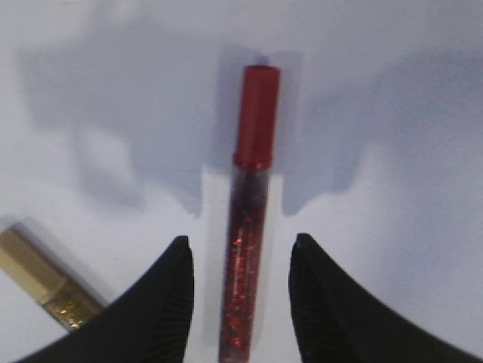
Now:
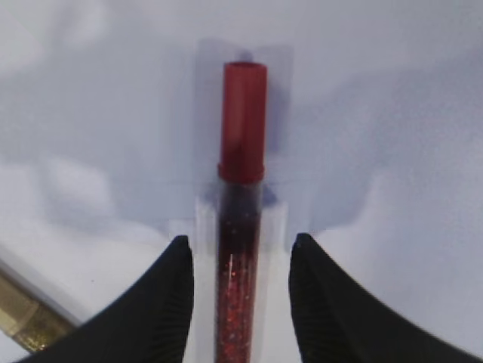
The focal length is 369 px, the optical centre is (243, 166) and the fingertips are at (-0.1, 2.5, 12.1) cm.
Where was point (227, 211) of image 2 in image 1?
[238, 193]
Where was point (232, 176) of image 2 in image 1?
[245, 164]
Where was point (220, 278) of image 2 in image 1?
[229, 254]
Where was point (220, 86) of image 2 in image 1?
[239, 86]
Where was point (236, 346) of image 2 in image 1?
[240, 318]
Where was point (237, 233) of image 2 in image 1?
[246, 212]
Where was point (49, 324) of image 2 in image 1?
[75, 295]
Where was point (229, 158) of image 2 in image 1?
[242, 149]
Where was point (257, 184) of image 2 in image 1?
[266, 171]
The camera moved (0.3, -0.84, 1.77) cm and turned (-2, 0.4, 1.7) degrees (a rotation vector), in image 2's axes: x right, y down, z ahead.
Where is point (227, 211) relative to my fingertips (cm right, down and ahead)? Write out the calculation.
Match in image 1: (238, 193)
Lens distortion: small
Without the rotation = (238, 193) rotated by (2, -0.4, -1.7) degrees = (236, 180)
Parallax in y = 180 - 211 = -31 px
Pixels from centre = 180 - 166 = 14 px
Depth = (focal length * move down - pixels from centre * move ahead) / parallax = (369 * (-0.84) - 14 * 1.77) / (-31) = (-309.96 - 24.78) / (-31) = -334.74 / (-31) = 10.8 cm
Right of the camera = (x - centre x) * depth / focal length = (227 - 243) * 10.8 / 369 = -0.5 cm
Down from the camera = (y - centre y) * depth / focal length = (211 - 166) * 10.8 / 369 = 1.3 cm
Offset = (right, down, depth) - fingertips = (-0.5, 1.3, 10.8) - (-0.1, 2.5, 12.1) = (-0.4, -1.2, -1.3) cm
Would the fingertips close on that exact spot? maybe
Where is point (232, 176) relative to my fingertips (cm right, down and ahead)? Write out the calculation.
Match in image 1: (245, 164)
Lens distortion: small
Without the rotation = (245, 164) rotated by (2, -0.4, -1.7) degrees = (242, 151)
Parallax in y = 151 - 176 = -25 px
Pixels from centre = 151 - 166 = -15 px
Depth = (focal length * move down - pixels from centre * move ahead) / parallax = (369 * (-0.84) - (-15) * 1.77) / (-25) = (-309.96 - (-26.55)) / (-25) = -283.41 / (-25) = 11.3 cm
Right of the camera = (x - centre x) * depth / focal length = (232 - 243) * 11.3 / 369 = -0.3 cm
Down from the camera = (y - centre y) * depth / focal length = (176 - 166) * 11.3 / 369 = 0.3 cm
Offset = (right, down, depth) - fingertips = (-0.3, 0.3, 11.3) - (-0.1, 2.5, 12.1) = (-0.2, -2.2, -0.8) cm
Would the fingertips close on that exact spot? no
